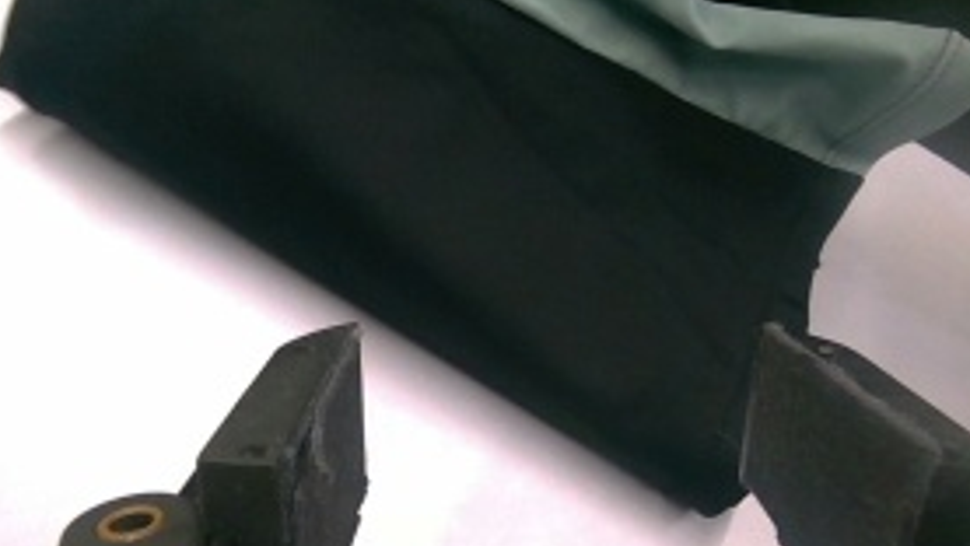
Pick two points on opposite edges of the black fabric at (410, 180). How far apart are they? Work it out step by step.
True size ≈ 9.1 cm
Edge pixels: (351, 297), (500, 4)
Apparent size = sqrt((500 - 351)^2 + (297 - 4)^2) = 329 px
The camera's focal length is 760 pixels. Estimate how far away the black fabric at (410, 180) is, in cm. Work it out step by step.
Depth = focal length * true size / apparent size = 760 * 9.1 / 329 = 21.0 cm
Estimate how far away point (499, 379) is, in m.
0.22
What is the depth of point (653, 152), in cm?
22.1
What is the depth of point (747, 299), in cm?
22.8
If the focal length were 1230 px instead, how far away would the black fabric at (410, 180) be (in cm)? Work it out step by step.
Depth = focal length * true size / apparent size = 1230 * 9.1 / 329 = 34.0 cm
